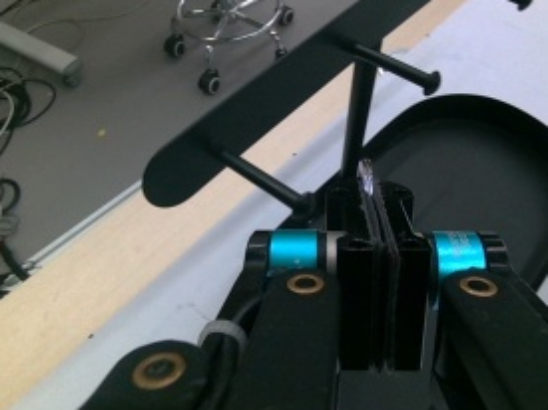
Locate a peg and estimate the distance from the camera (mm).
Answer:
(262, 178), 130 mm

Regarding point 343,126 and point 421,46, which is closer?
point 343,126

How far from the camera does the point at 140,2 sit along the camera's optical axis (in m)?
1.597

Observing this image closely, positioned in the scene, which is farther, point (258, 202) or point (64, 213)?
point (64, 213)

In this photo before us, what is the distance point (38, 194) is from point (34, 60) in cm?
48.4

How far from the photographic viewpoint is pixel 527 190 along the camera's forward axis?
0.318m

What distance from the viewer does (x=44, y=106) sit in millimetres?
1372

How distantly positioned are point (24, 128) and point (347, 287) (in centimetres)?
146.8

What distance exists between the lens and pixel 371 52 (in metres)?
0.154

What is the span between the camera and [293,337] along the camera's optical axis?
0.061 metres

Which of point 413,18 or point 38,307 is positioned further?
point 413,18

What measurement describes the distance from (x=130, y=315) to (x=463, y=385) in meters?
0.274

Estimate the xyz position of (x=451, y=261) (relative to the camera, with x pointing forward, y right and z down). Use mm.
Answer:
(80, 34, 11)

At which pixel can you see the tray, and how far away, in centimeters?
[541,156], 32.6 centimeters

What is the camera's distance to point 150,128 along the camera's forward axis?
4.232 feet

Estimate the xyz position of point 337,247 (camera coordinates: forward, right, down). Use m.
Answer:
(0.084, 0.013, 0.008)

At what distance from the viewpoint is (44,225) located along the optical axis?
3.809 ft

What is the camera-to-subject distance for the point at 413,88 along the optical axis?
38.7 centimetres

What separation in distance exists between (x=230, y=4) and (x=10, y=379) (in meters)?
1.225
